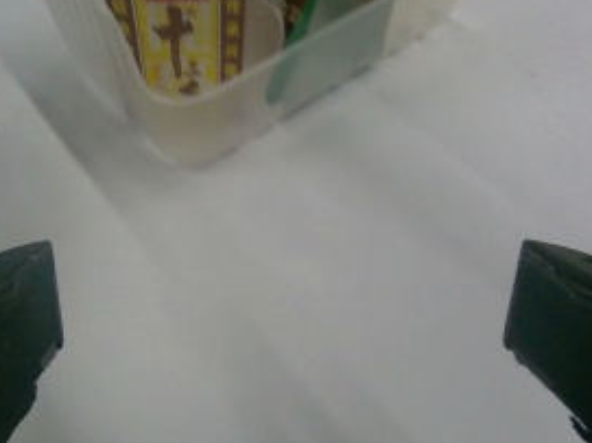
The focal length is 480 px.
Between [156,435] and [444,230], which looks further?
[444,230]

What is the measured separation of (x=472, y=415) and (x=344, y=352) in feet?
0.16

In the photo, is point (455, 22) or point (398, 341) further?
point (455, 22)

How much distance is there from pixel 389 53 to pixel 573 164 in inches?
4.57

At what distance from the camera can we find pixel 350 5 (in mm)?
239

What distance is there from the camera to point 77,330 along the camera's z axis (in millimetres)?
186

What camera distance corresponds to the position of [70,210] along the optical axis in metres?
0.22

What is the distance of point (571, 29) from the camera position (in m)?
0.32

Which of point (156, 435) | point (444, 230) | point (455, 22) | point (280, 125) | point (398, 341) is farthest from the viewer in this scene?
point (455, 22)

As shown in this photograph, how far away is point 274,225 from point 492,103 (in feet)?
0.47

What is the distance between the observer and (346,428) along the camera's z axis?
0.17m

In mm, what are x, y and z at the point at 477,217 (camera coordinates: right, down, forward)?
(82, -2, 229)

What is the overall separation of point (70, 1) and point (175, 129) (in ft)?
0.23

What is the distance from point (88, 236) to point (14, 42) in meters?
0.18

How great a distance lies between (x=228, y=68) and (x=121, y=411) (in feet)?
0.52

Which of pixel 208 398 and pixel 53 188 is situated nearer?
pixel 208 398

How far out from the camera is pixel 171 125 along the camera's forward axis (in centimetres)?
20.7

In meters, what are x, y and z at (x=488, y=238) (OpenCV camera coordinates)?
(0.085, 0.008, 0.222)

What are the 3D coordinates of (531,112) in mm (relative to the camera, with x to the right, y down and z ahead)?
(125, -58, 271)

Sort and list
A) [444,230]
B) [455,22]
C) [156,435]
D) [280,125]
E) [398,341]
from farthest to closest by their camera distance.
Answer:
[455,22]
[280,125]
[444,230]
[398,341]
[156,435]

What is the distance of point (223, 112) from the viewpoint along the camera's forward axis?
0.21 metres

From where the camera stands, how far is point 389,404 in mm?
177

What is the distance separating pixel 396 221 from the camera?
22.6 cm
